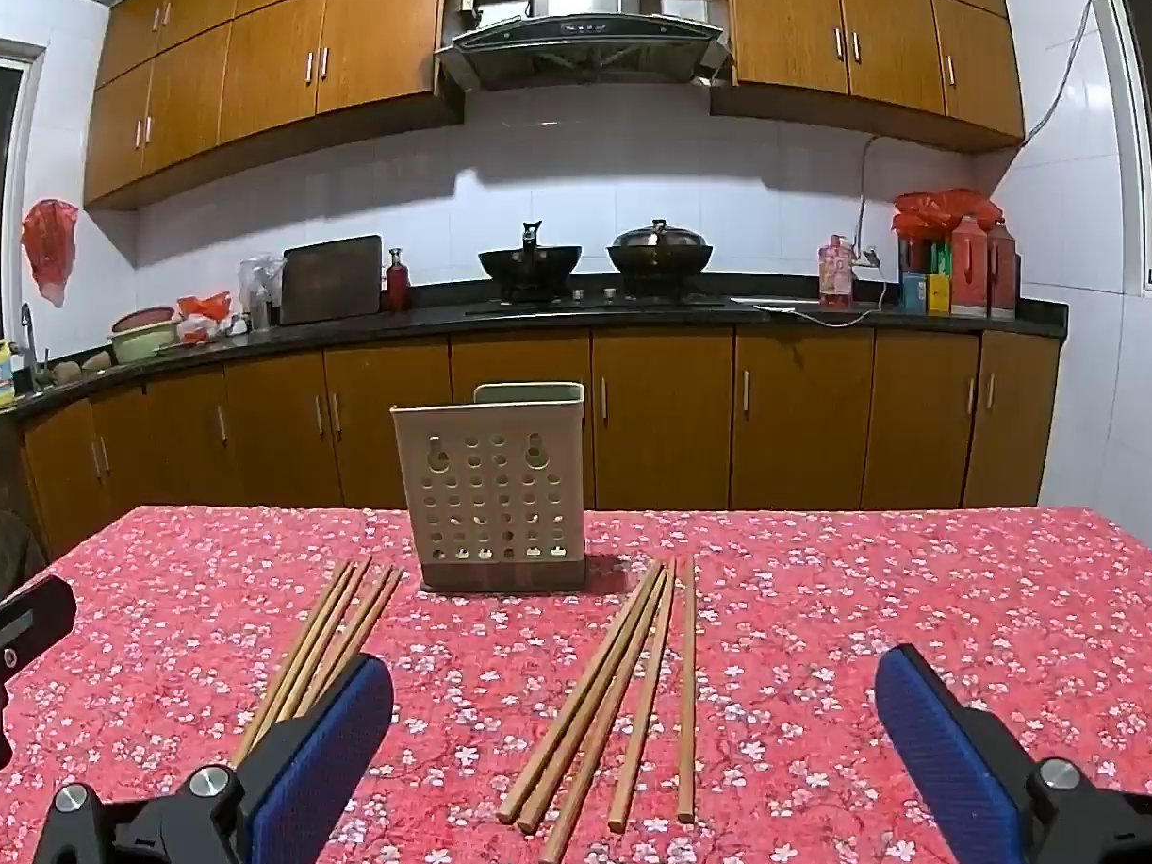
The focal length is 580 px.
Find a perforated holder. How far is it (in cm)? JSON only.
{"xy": [492, 473], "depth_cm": 39.0}
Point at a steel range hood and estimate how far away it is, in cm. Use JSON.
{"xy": [581, 34], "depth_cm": 129.1}
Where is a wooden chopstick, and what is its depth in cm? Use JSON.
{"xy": [544, 749], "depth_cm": 26.6}
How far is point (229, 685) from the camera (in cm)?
29.2
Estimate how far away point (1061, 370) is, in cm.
154.7
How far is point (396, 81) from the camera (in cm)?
134.0
